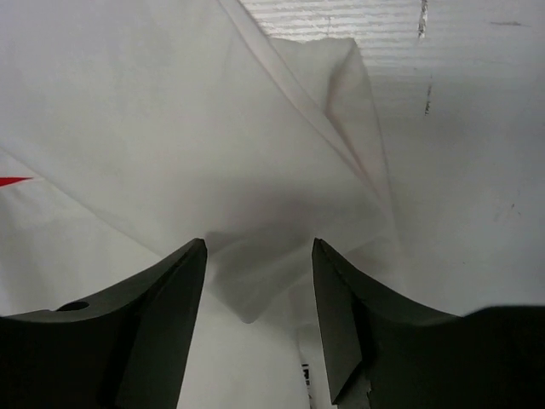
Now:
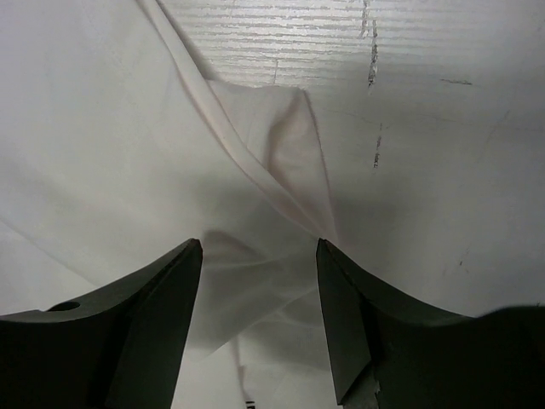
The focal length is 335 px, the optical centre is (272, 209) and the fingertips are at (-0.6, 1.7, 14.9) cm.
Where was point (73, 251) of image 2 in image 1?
[133, 221]
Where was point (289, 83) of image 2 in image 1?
[342, 36]
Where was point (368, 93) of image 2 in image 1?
[418, 42]
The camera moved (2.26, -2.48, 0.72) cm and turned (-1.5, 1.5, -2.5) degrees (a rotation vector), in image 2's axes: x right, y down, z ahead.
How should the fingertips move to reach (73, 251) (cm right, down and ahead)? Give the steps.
Same point in image 1: (133, 221)
Lens distortion: small
Corrected for the turn = (133, 221) rotated by (1.5, -1.5, 2.5) degrees = (122, 206)
Disparity in x = 122 - 73 = 49 px
Pixels from centre = 122 - 272 = -150 px
Depth = (focal length · move right - pixels from centre · move ahead) / disparity = (335 · 2.26 - (-150) · 0.72) / 49 = (757.1 - (-108)) / 49 = 865.1 / 49 = 17.7 cm
Right of the camera ≈ -10.7 cm
Down from the camera ≈ 2.3 cm
Offset = (right, down, depth) - fingertips = (-10.7, 2.3, 17.7) - (-0.6, 1.7, 14.9) = (-10.1, 0.6, 2.8) cm
Between the fingers? no
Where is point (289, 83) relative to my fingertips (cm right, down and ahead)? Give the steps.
Same point in image 1: (342, 36)
Lens distortion: small
Corrected for the turn = (342, 36) rotated by (1.5, -1.5, 2.5) degrees = (342, 29)
Disparity in y = 29 - 83 = -54 px
Pixels from centre = 29 - 209 = -180 px
Depth = (focal length · move down - pixels from centre · move ahead) / disparity = (335 · (-2.48) - (-180) · 0.72) / (-54) = (-830.8 - (-129.6)) / (-54) = -701.2 / (-54) = 13.0 cm
Right of the camera = (x - centre x) · depth / focal length = (289 - 272) · 13.0 / 335 = 0.7 cm
Down from the camera = (y - centre y) · depth / focal length = (83 - 209) · 13.0 / 335 = -4.9 cm
Offset = (right, down, depth) - fingertips = (0.7, -4.9, 13.0) - (-0.6, 1.7, 14.9) = (1.3, -6.6, -1.9) cm
Between the fingers? no
